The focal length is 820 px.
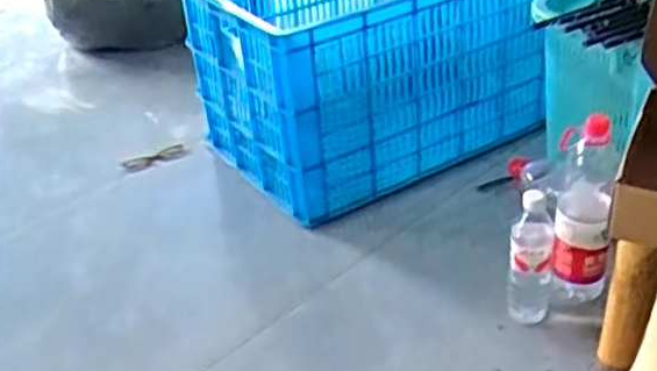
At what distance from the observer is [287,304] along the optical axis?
4.127 ft

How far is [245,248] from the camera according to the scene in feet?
4.537

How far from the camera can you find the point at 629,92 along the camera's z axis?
1.270 m

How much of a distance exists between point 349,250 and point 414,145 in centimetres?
24.6

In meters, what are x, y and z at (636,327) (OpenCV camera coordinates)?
(0.397, 0.183, 1.054)

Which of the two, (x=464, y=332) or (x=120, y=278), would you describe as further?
(x=120, y=278)

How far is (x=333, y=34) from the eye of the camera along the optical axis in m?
1.292

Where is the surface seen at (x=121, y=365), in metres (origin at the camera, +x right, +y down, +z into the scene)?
(-0.294, 0.256, 1.172)

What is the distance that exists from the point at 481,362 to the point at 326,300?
257 mm

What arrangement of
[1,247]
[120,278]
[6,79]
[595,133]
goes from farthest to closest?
1. [6,79]
2. [1,247]
3. [120,278]
4. [595,133]

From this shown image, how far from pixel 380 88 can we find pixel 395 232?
9.87 inches

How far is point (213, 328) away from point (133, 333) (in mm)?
120

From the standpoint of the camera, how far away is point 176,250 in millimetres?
1383

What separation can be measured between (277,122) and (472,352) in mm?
501

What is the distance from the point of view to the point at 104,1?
8.029 ft

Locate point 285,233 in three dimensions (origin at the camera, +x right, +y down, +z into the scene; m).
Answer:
(-0.074, 0.082, 1.409)

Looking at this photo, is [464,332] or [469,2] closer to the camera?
[464,332]

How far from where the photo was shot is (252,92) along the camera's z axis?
4.742 feet

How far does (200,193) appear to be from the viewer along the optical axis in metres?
1.562

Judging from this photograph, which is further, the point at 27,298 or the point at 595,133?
the point at 27,298

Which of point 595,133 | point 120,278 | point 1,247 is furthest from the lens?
point 1,247

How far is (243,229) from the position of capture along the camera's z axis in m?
1.429

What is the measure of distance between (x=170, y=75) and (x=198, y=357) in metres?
1.333
